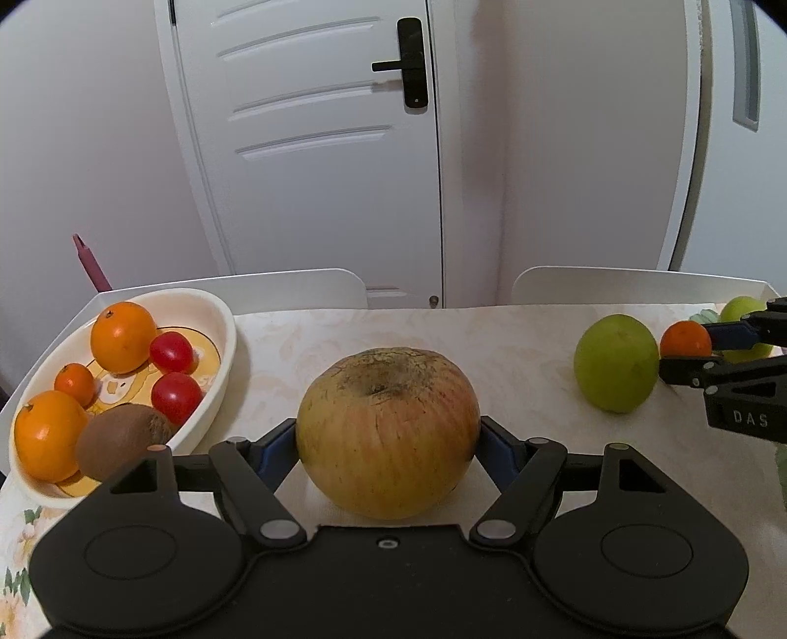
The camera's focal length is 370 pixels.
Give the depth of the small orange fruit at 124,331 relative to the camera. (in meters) 0.217 m
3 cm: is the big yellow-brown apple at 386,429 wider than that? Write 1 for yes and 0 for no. 1
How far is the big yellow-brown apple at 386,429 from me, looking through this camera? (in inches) 4.5 in
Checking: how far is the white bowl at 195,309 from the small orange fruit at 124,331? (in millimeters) 61 mm
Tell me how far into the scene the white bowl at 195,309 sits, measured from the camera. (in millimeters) 258 mm
